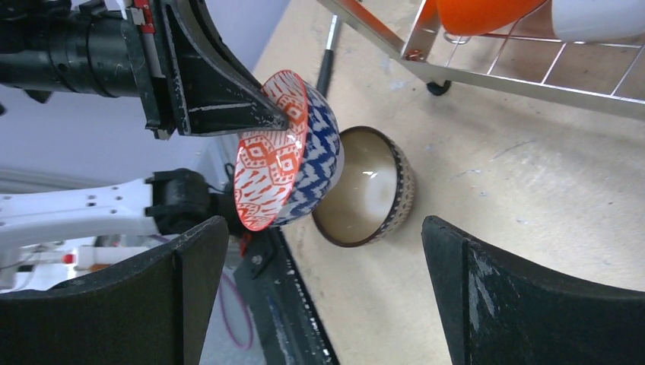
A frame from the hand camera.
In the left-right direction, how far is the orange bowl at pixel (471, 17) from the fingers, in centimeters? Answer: right 9.1
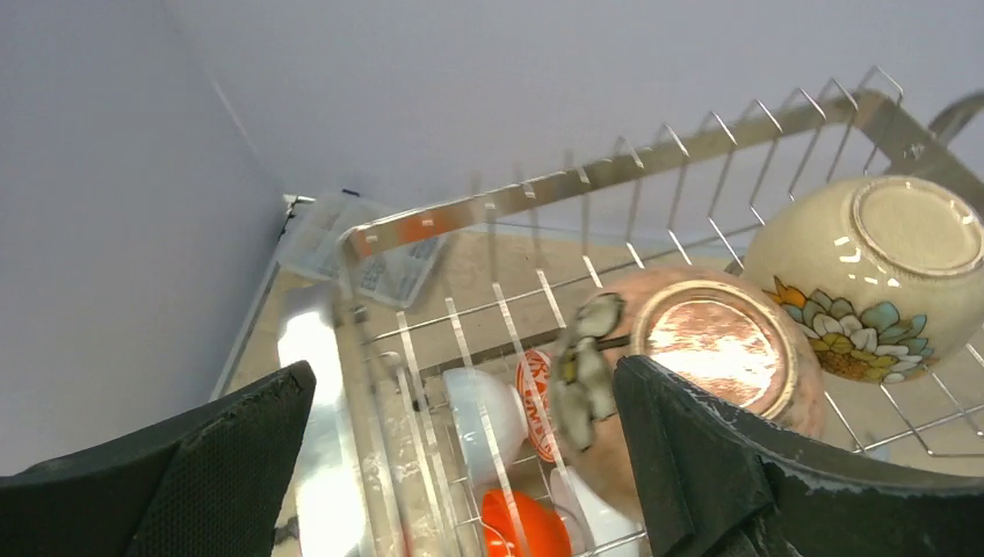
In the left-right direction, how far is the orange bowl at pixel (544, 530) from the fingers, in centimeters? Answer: right 4.7
